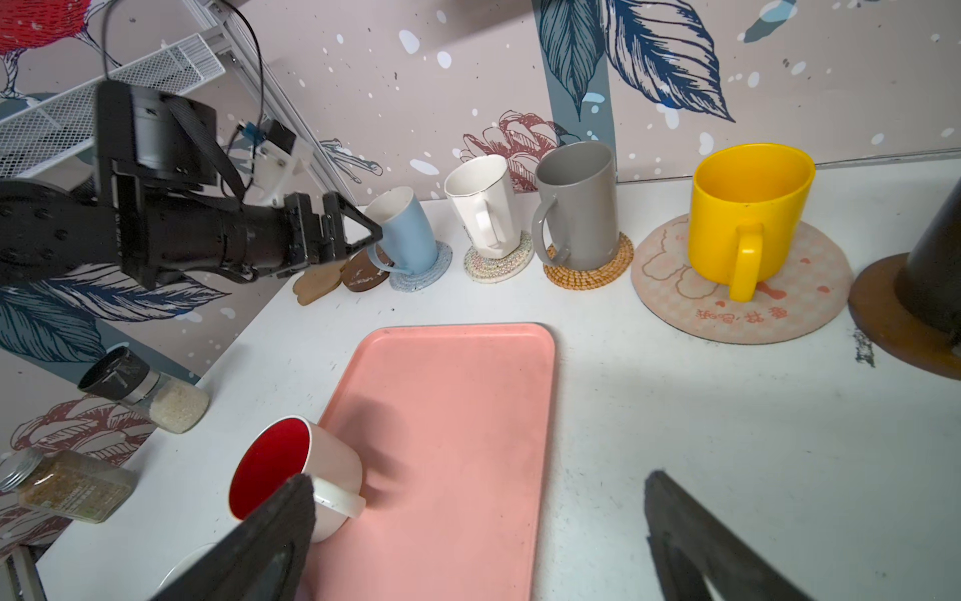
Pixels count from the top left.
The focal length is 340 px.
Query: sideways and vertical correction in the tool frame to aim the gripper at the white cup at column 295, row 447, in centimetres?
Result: Left by 17.6 centimetres; down by 18.4 centimetres.
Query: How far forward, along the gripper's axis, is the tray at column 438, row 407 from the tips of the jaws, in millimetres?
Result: 211 millimetres.
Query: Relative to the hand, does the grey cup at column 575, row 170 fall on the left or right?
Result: Right.
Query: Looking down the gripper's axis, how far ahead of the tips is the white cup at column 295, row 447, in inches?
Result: 6.7 inches.
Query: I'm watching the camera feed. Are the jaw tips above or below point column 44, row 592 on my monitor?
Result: Above.
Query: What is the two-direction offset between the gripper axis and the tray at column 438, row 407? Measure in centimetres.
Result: Left by 4.0 centimetres; down by 17.6 centimetres.
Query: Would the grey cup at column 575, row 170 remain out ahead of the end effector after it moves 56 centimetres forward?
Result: No.
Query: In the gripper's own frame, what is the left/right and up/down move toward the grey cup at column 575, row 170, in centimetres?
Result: Right by 11.4 centimetres; up by 3.4 centimetres.
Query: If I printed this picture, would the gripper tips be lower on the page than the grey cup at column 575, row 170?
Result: Yes.
